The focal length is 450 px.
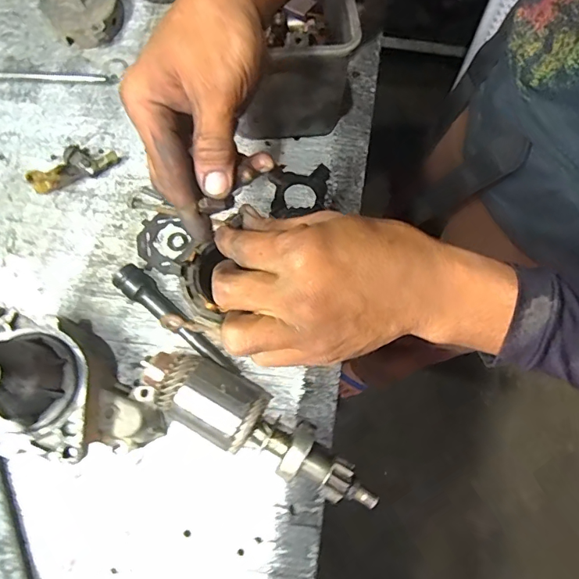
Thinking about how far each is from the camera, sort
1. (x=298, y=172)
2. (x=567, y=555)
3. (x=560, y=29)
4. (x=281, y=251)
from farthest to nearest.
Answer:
(x=567, y=555), (x=298, y=172), (x=560, y=29), (x=281, y=251)

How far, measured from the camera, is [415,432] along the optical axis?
1.247 meters

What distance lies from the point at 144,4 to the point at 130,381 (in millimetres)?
387

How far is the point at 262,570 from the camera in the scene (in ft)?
1.076

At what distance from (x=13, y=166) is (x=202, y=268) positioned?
23.8 cm

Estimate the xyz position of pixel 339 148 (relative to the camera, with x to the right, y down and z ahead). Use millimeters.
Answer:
(47, -134, 427)

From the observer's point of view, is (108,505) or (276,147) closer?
(108,505)

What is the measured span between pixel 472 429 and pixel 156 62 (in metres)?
1.247

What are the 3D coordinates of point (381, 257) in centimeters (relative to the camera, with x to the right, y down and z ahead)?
(4.8, -1.7, 23.3)

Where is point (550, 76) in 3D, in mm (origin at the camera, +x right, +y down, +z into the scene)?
(173, -141, 299)

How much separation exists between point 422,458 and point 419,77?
1232 millimetres

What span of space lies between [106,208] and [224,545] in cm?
29.4

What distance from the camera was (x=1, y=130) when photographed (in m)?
0.421

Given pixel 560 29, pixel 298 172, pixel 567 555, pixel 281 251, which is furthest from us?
pixel 567 555

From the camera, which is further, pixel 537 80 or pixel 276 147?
pixel 276 147

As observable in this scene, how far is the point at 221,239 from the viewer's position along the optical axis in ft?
0.920

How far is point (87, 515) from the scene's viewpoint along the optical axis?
0.334 m

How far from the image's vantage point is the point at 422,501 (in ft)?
3.826

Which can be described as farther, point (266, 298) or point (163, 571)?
point (163, 571)

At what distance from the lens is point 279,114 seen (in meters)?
0.395

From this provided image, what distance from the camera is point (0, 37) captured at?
0.454m

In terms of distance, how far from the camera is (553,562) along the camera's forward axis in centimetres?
113.7

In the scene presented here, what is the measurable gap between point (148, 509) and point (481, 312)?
0.274 m
